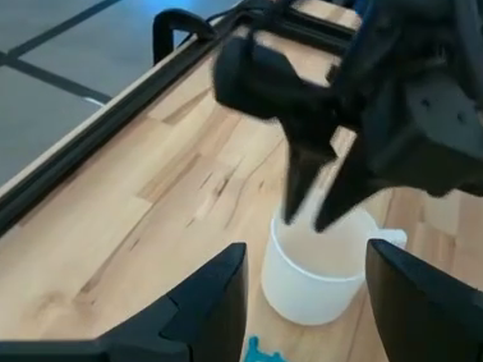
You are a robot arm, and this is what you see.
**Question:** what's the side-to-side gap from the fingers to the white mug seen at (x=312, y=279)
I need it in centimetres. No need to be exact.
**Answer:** 2 right

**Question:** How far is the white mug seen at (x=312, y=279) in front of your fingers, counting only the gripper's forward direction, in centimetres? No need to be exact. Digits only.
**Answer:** 17

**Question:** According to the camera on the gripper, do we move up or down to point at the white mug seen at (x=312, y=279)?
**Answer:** down

